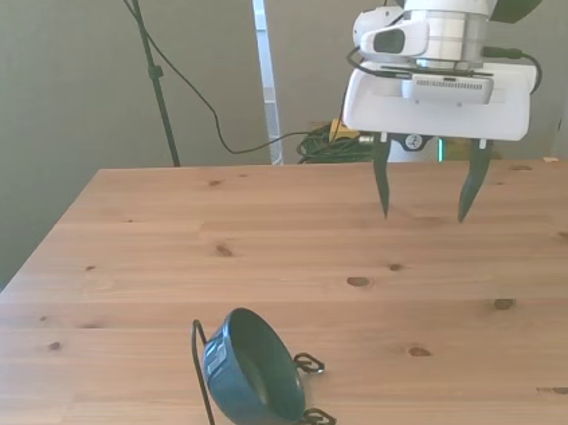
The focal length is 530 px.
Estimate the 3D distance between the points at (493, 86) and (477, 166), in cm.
8.8
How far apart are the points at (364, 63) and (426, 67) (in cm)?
6.3
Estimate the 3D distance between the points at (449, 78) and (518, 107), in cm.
8.3
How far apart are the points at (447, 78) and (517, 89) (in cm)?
7.6
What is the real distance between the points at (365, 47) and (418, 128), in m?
0.10
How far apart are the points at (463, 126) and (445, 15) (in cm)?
11.7
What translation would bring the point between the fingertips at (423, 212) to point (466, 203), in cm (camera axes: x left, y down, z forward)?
-4.5, -1.1, -1.7
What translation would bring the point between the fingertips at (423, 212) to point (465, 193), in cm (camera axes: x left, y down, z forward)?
-4.3, -2.1, -2.0
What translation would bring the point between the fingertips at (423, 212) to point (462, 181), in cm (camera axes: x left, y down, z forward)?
-4.2, -3.5, -1.4
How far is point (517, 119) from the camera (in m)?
0.56
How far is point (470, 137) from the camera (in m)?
0.57
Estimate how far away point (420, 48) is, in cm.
52.0
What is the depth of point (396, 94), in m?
0.56
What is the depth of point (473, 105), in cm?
55.4
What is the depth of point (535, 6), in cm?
60.1
